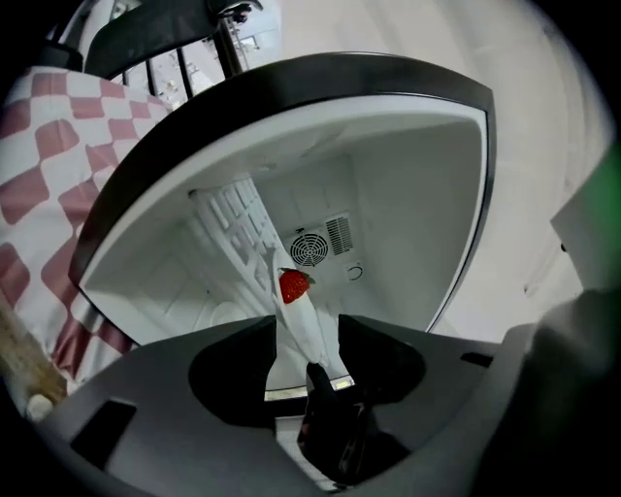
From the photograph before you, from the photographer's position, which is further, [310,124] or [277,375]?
[277,375]

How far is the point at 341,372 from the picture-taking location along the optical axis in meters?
0.235

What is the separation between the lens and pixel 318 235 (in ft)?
0.952

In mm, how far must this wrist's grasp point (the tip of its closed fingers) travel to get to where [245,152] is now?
114

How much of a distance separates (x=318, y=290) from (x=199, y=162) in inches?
14.82

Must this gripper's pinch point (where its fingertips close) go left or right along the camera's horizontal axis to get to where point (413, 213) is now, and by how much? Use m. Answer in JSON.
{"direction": "right", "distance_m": 0.114}

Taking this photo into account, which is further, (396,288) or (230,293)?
(230,293)

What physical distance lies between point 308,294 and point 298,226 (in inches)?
7.82

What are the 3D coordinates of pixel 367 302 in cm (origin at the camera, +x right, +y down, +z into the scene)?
(14.3, 13.9, 34.1)

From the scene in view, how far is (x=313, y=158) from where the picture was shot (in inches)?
8.66

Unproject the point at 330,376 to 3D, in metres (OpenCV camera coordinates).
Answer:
(0.040, 0.257, 0.234)

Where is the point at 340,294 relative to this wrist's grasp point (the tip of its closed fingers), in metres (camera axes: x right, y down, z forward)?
(0.073, 0.077, 0.275)

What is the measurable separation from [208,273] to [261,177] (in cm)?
24.3

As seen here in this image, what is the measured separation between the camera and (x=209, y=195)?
82 millimetres

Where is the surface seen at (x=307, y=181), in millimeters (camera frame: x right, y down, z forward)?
(-6, -114, 238)

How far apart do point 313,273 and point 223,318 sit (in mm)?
234

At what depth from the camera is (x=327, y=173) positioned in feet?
0.775

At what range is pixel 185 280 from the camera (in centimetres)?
23.2

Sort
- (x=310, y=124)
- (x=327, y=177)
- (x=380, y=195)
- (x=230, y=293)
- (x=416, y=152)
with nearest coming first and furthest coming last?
(x=310, y=124), (x=416, y=152), (x=380, y=195), (x=327, y=177), (x=230, y=293)

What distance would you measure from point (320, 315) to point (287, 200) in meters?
0.287

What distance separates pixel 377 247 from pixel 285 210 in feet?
0.622

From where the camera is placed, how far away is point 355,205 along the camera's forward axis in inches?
10.82

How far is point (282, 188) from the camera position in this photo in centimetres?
23.9

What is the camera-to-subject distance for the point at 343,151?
0.213 metres

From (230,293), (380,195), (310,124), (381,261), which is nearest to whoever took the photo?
(310,124)

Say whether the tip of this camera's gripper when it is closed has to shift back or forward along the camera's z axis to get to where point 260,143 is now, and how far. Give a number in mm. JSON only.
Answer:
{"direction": "back", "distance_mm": 65}
